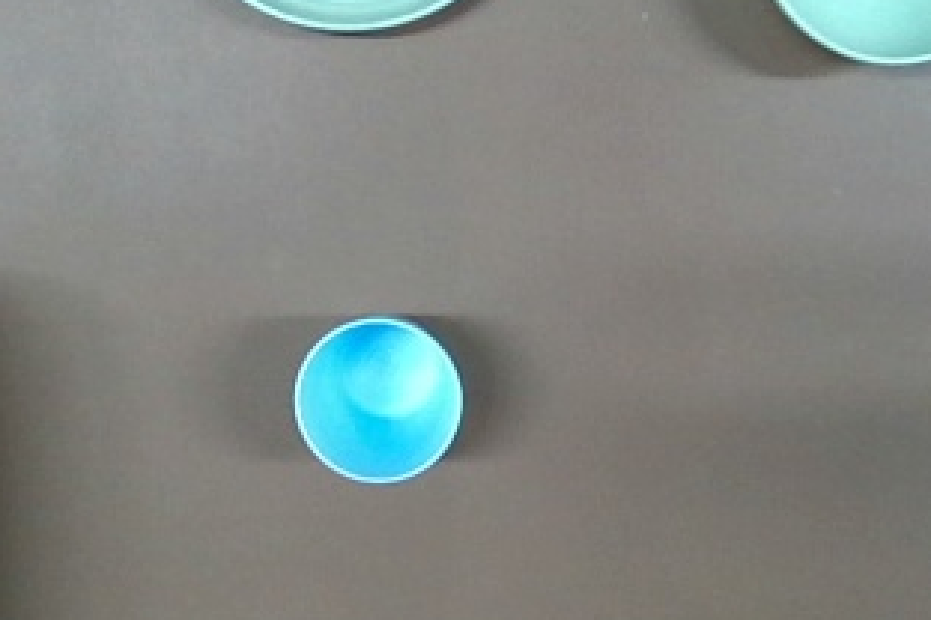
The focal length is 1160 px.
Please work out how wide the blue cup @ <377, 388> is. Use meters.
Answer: 0.083 m.
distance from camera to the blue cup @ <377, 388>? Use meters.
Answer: 0.615 m.
